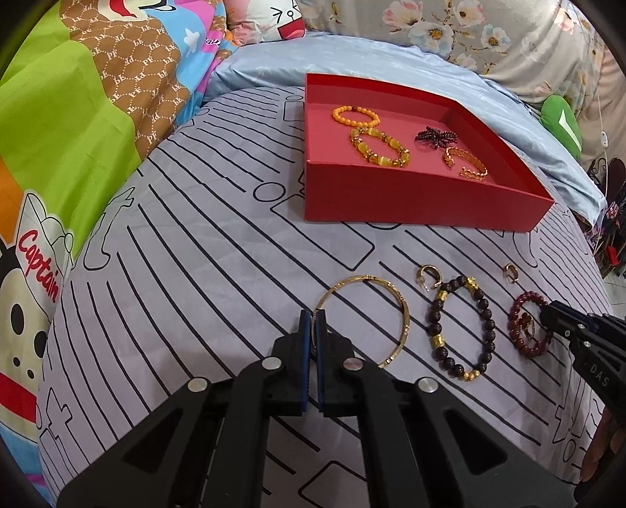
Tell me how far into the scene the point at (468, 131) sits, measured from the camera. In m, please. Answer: 0.263 metres
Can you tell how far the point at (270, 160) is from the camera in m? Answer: 0.213 metres
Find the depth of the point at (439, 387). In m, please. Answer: 0.061 metres
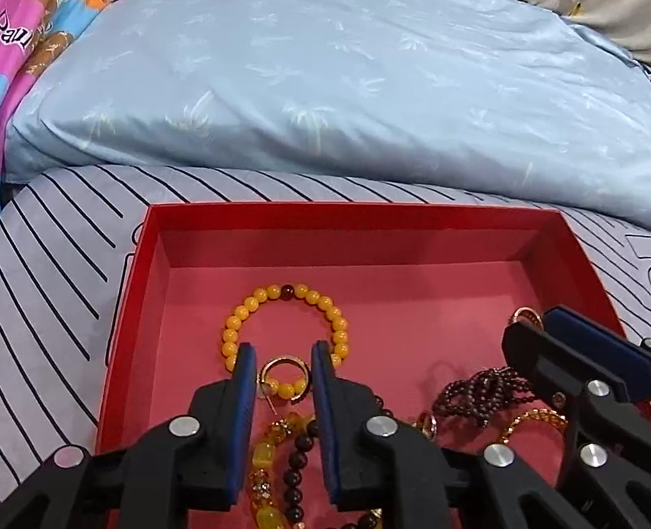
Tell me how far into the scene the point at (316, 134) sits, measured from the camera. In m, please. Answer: 0.266 metres
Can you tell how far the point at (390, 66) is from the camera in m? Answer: 0.344 metres
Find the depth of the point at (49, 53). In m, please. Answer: 0.300 metres
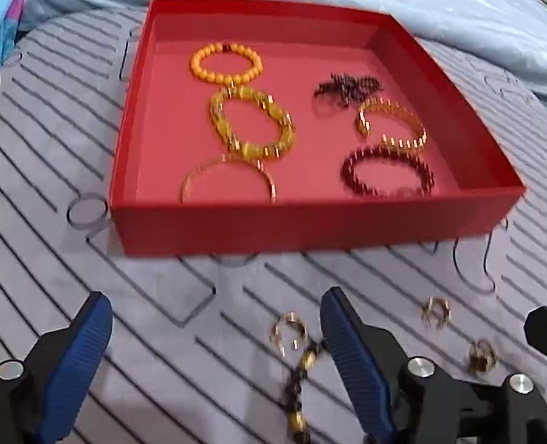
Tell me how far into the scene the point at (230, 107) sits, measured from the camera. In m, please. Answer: 0.275 metres
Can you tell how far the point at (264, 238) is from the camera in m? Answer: 0.190 metres
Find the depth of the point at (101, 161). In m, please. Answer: 0.228 metres
